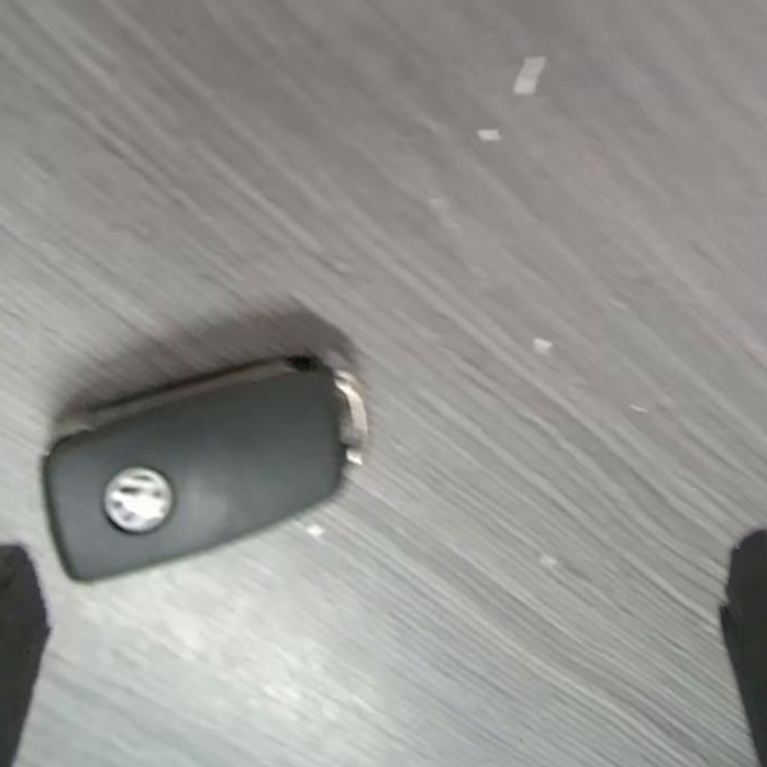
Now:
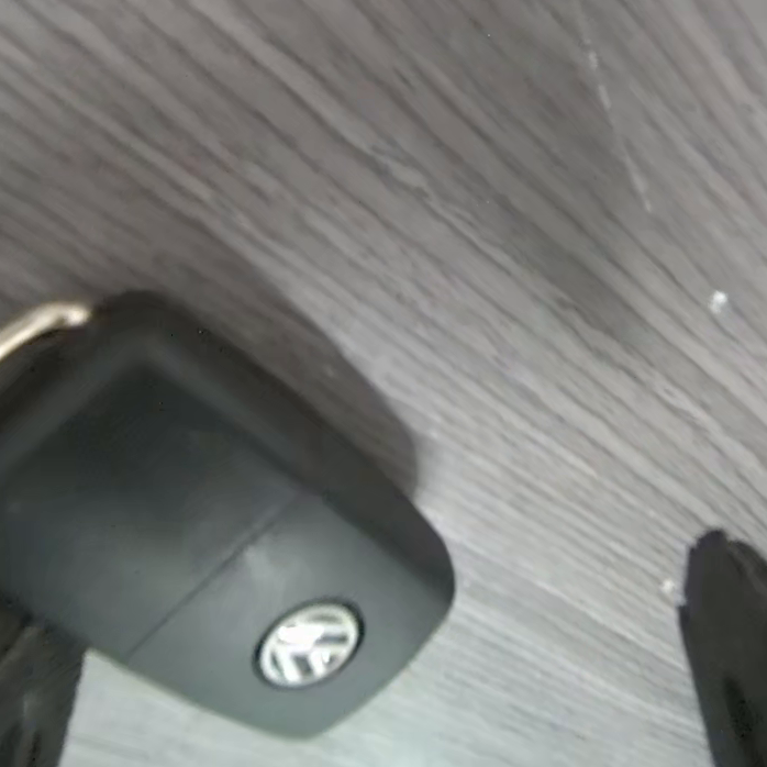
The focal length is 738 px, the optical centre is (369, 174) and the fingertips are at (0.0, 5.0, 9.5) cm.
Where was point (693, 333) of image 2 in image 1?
[532, 368]
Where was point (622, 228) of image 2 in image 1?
[471, 298]
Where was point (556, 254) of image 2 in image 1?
[431, 313]
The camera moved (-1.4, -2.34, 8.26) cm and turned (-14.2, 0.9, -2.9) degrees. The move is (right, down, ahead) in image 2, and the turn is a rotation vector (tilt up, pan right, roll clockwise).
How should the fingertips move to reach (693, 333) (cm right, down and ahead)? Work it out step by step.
Same point in image 1: (532, 368)
Lens distortion: small
With the camera's turn undone = (532, 368) rotated by (14.2, -0.9, 2.9) degrees = (509, 188)
Disparity in x = 509 − 693 = -184 px
Pixels from centre = 509 − 369 = 140 px
Depth = (focal length × move right − pixels from centre × move ahead) / disparity = (738 × (-1.4) − 140 × 8.26) / (-184) = (-1033.2 − 1156.4) / (-184) = -2189.6 / (-184) = 11.9 cm
Right of the camera ≈ 5.2 cm
Down from the camera ≈ 2.4 cm
From the fingertips = (right, down, depth) − fingertips = (5.2, 2.4, 11.9) − (0.0, 5.0, 9.5) = (5.2, -2.6, 2.4) cm
Is that point where the fingertips would close? no
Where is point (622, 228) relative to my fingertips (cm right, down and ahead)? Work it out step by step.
Same point in image 1: (471, 298)
Lens distortion: small
With the camera's turn undone = (471, 298) rotated by (14.2, -0.9, 2.9) degrees = (456, 118)
Disparity in x = 456 − 622 = -166 px
Pixels from centre = 456 − 369 = 87 px
Depth = (focal length × move right − pixels from centre × move ahead) / disparity = (738 × (-1.4) − 87 × 8.26) / (-166) = (-1033.2 − 718.62) / (-166) = -1751.82 / (-166) = 10.6 cm
Right of the camera = (x − centre x) × depth / focal length = (622 − 369) × 10.6 / 738 = 3.6 cm
Down from the camera = (y − centre y) × depth / focal length = (228 − 174) × 10.6 / 738 = 0.8 cm
From the fingertips = (right, down, depth) − fingertips = (3.6, 0.8, 10.6) − (0.0, 5.0, 9.5) = (3.6, -4.2, 1.1) cm
Is that point where the fingertips would close? no
